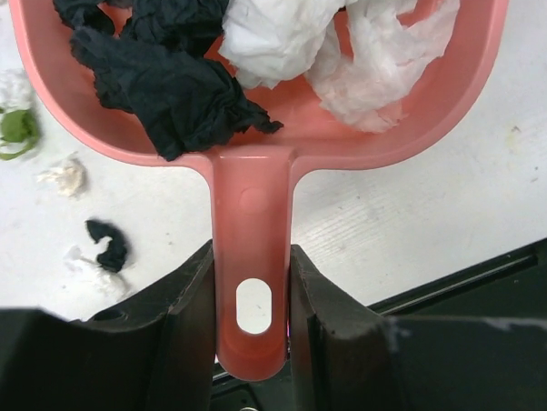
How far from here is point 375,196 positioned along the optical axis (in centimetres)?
34.1

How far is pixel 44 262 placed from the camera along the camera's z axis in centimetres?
38.7

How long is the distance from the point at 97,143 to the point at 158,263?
284 mm

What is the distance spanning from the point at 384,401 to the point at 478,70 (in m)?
0.100

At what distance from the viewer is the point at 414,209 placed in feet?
1.116

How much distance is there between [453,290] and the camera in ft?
1.158

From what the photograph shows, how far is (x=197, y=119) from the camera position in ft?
0.322

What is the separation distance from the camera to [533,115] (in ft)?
1.035

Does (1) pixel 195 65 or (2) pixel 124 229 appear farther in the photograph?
(2) pixel 124 229

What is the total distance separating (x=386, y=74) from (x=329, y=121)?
0.032 metres

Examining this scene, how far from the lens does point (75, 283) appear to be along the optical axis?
0.389 m

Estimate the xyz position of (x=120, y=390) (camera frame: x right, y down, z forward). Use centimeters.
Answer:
(-2.3, 2.8, 5.3)

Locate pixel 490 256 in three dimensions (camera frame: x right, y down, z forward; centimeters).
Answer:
(20.7, 4.9, 34.2)

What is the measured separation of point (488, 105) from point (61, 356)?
1.203 ft

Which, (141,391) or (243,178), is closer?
(141,391)

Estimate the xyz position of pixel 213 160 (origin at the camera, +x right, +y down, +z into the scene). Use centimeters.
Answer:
(-1.9, -1.4, 11.2)

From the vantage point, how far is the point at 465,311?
1.162 ft

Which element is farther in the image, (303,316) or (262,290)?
(262,290)

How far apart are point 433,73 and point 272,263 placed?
0.083 metres

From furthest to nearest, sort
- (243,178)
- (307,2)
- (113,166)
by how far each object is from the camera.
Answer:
(113,166), (243,178), (307,2)

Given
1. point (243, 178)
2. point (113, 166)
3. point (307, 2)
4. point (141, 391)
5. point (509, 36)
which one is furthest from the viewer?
point (113, 166)

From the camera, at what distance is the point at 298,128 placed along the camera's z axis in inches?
5.31

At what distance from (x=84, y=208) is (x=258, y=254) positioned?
0.314 metres
